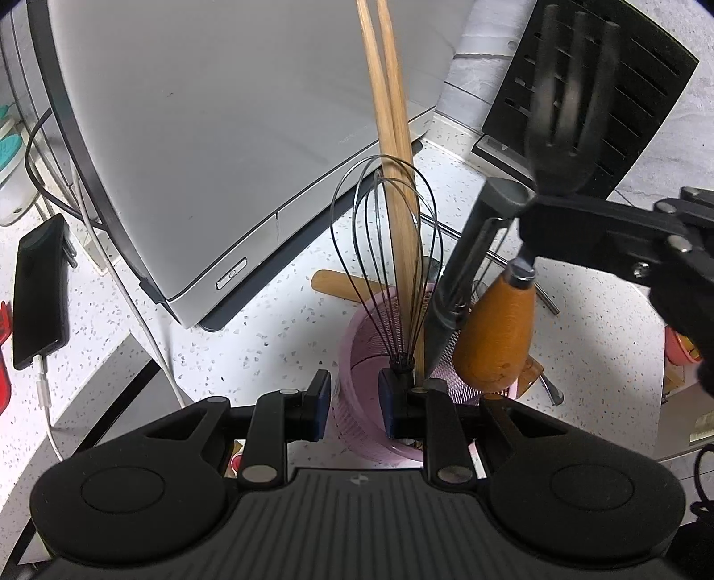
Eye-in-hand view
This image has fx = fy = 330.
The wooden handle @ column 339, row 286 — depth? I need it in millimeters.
274 millimeters or so.
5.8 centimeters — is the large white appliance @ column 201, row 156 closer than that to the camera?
No
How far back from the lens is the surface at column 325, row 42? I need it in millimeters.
Around 143 millimeters.
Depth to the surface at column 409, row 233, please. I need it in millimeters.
Approximately 146 millimeters.
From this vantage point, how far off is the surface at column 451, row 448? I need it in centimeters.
It's roughly 7.0 centimeters from the lens.
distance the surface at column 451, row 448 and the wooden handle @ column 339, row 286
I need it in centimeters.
Roughly 21.1 centimeters.
